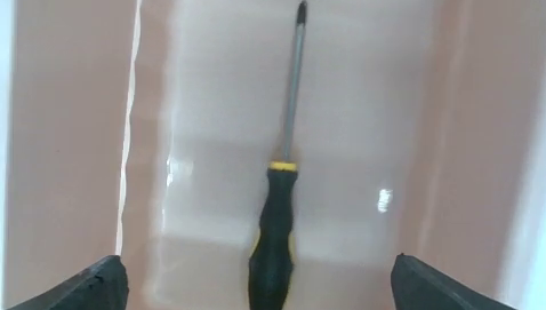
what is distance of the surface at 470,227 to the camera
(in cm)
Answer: 32.0 cm
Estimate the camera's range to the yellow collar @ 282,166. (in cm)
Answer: 32.3 cm
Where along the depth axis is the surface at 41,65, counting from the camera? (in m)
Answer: 0.349 m
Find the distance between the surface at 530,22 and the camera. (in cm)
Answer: 30.8 cm
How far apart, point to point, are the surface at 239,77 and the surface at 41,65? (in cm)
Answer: 14.0 cm
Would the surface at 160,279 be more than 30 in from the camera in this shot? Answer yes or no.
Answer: no
